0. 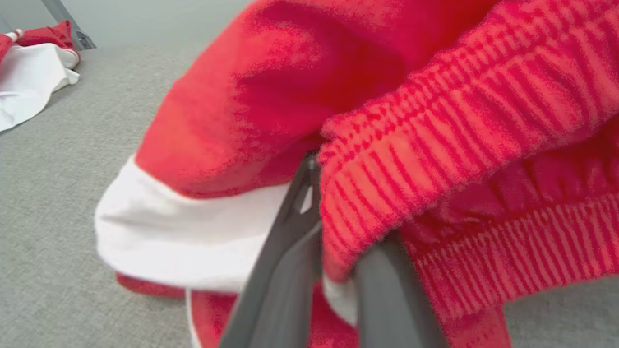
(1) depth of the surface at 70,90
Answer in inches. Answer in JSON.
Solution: {"result_in": 14.6}
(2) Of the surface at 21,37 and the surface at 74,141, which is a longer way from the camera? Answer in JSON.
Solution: {"result": "surface at 21,37"}
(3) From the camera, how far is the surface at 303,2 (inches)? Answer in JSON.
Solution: {"result_in": 3.1}
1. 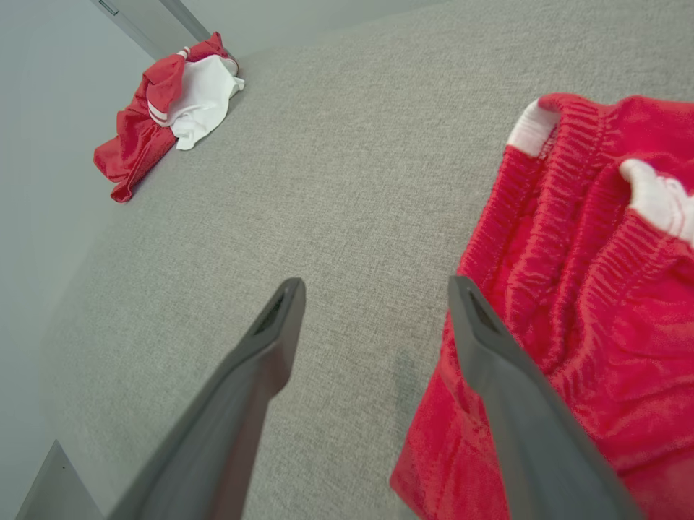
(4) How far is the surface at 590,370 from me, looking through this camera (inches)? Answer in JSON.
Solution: {"result_in": 4.1}
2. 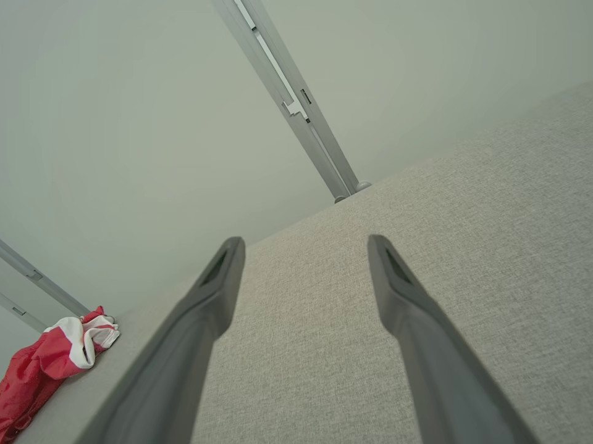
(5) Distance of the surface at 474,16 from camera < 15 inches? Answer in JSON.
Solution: {"result": false}
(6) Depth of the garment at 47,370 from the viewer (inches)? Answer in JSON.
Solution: {"result_in": 18.7}
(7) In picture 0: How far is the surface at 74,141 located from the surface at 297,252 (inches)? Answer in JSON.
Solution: {"result_in": 11.0}
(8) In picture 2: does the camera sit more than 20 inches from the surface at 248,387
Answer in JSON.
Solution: {"result": false}
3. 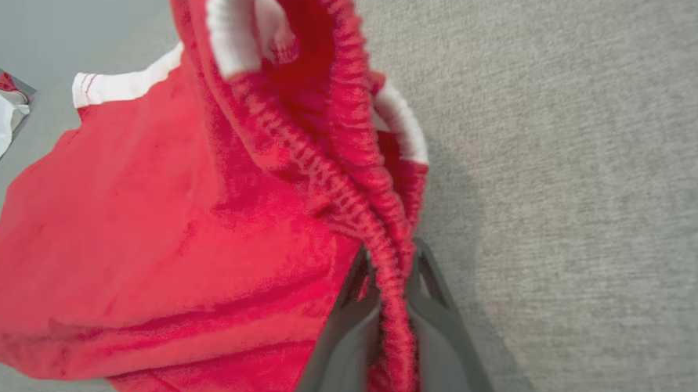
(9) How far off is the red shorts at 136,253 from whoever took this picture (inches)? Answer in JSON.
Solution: {"result_in": 6.8}
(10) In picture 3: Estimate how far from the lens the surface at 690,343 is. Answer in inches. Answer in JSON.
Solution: {"result_in": 3.2}
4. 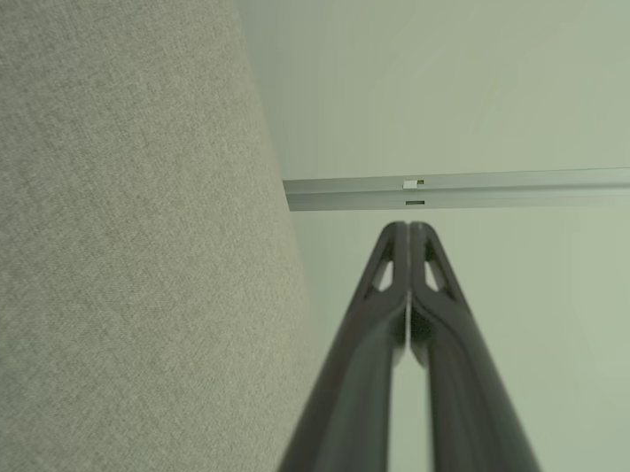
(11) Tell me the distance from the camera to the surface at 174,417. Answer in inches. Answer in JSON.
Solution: {"result_in": 10.1}
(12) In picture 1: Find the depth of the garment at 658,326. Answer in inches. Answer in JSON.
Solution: {"result_in": 4.1}
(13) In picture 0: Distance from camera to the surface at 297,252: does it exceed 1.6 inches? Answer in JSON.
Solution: {"result": true}
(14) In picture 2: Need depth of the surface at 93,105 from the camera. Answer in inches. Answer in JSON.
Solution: {"result_in": 27.2}
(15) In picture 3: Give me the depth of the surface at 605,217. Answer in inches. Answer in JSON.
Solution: {"result_in": 4.0}
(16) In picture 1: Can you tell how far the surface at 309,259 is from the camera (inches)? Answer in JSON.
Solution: {"result_in": 8.7}
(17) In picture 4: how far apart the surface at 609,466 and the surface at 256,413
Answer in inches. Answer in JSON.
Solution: {"result_in": 46.0}
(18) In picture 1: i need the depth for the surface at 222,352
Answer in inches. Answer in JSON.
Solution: {"result_in": 9.1}
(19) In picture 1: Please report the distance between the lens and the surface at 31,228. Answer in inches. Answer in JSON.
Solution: {"result_in": 28.8}
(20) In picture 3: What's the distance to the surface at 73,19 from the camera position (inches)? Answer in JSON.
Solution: {"result_in": 30.6}
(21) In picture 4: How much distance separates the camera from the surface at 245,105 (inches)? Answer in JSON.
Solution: {"result_in": 13.7}
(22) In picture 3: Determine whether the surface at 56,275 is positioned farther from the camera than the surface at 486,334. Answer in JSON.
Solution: {"result": true}
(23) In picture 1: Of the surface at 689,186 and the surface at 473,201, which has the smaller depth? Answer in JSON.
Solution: {"result": "surface at 689,186"}
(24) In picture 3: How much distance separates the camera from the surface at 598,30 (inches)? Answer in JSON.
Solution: {"result_in": 4.9}
